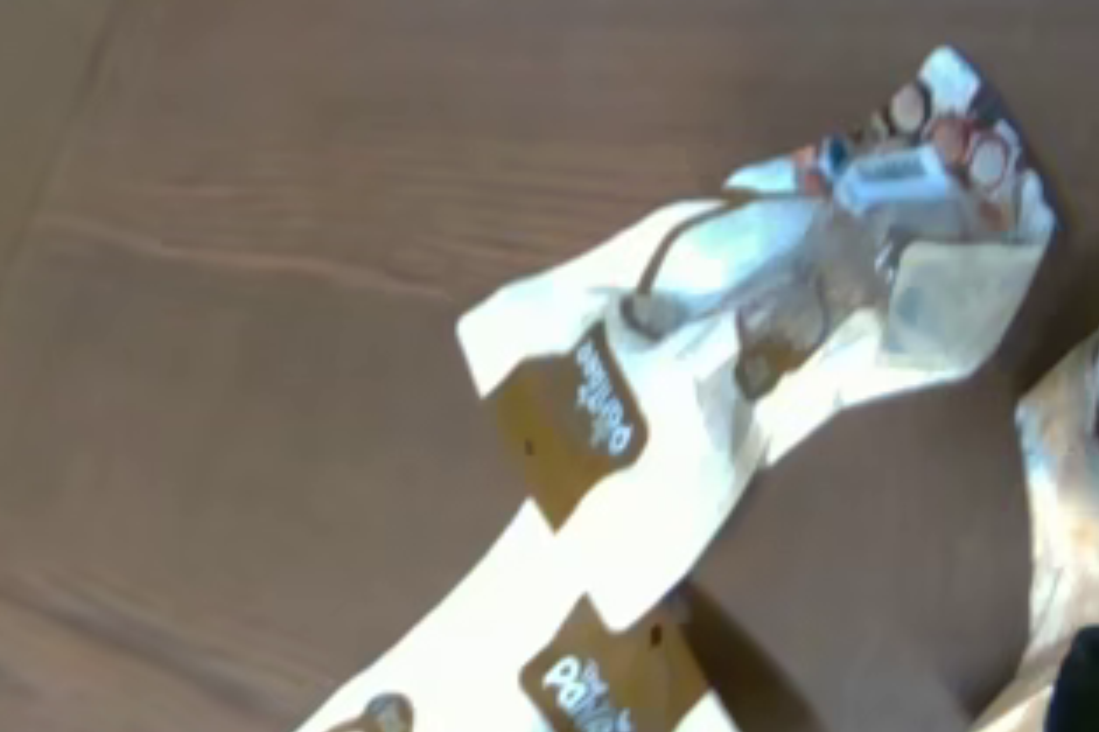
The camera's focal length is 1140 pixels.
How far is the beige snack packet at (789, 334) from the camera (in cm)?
39.9
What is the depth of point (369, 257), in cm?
54.5
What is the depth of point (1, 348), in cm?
63.8
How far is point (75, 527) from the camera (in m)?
0.56
